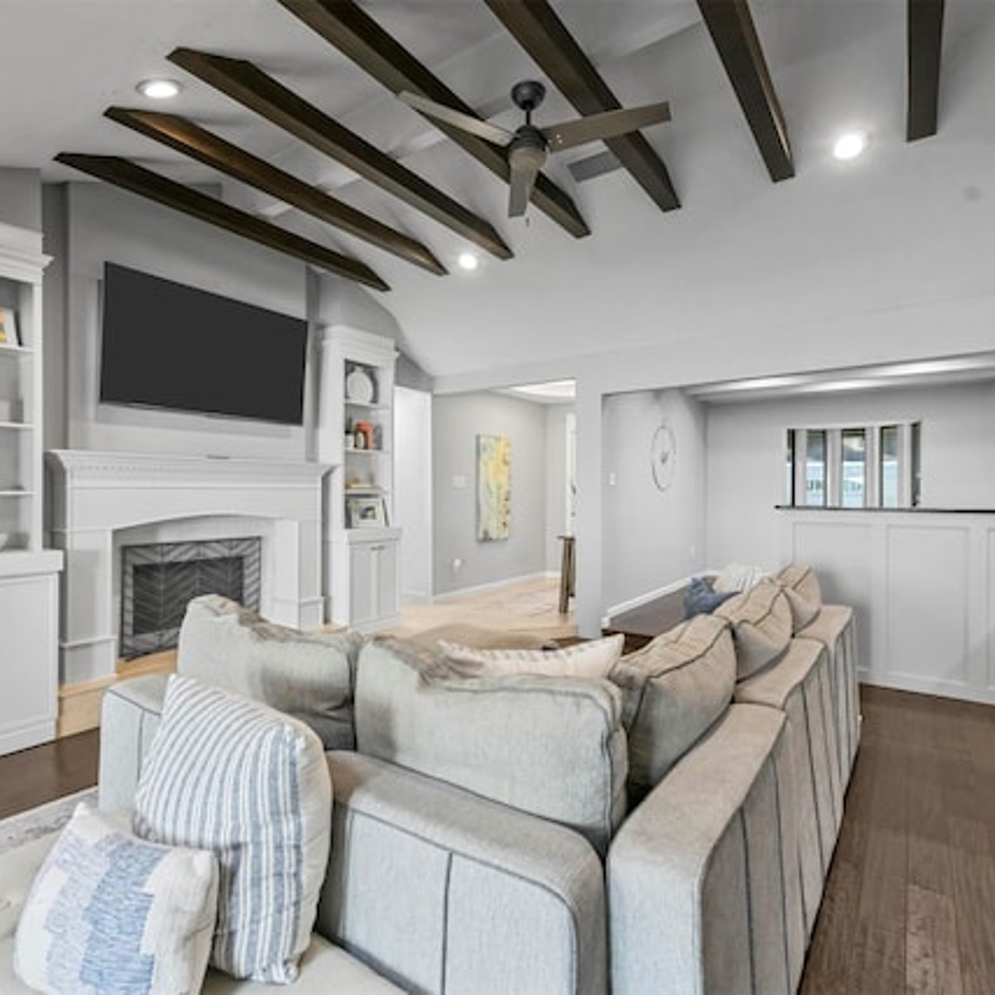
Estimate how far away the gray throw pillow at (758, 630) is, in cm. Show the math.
Opposite edges: (747, 590), (771, 666)
True span ≈ 24.2 cm
Span in the image = √((771 − 747)² + (666 − 590)²) = 80 px
Focal length ≈ 660 px
Distance from the camera = focal length × true span / span in the image = 660 × 24.2 / 80 = 199.7 cm
